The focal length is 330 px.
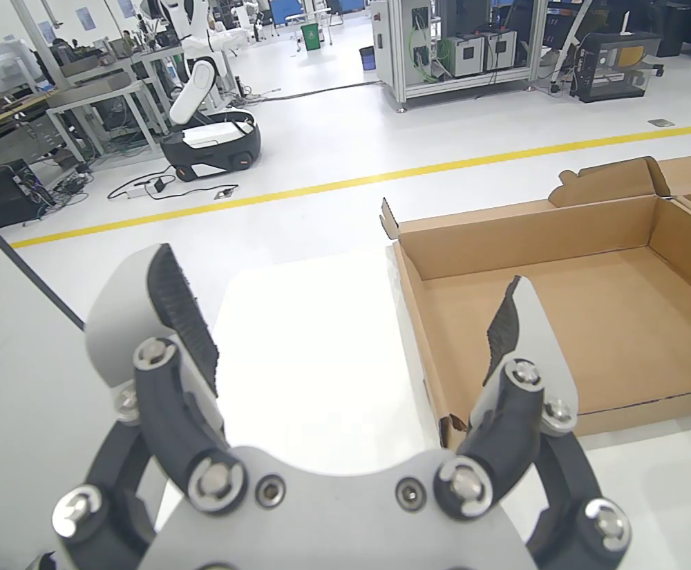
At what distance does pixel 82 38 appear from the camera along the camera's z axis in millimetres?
3538

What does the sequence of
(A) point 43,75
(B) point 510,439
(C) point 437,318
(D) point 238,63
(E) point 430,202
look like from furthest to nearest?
(D) point 238,63 → (A) point 43,75 → (E) point 430,202 → (C) point 437,318 → (B) point 510,439

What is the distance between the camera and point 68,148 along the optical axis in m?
3.186

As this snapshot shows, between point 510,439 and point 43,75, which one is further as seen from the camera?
point 43,75

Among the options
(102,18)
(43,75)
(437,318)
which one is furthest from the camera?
(102,18)

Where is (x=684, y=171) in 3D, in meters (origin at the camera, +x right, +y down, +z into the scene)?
(0.603, -0.199, 0.542)

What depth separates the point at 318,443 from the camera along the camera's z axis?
0.303 m

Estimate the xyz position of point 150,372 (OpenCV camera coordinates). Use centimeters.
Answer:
(-4.4, 2.0, 7.4)

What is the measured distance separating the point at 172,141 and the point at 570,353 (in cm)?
260.4

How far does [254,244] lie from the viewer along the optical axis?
173.1 centimetres

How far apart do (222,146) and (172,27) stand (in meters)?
0.747

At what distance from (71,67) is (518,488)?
14.648 feet

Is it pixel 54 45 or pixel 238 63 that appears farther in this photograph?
pixel 238 63

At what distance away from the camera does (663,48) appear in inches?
109.14

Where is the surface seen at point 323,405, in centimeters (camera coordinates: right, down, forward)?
(-2.1, 11.7, 33.0)

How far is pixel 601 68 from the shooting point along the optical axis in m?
2.245

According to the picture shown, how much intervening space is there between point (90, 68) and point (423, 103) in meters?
3.271

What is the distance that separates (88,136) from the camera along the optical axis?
3.105 m

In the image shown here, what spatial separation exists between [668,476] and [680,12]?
4507 millimetres

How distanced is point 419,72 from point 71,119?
3.392 meters

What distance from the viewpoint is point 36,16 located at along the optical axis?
2911 millimetres

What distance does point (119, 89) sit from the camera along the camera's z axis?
8.719ft

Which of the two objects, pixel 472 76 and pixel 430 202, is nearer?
pixel 430 202
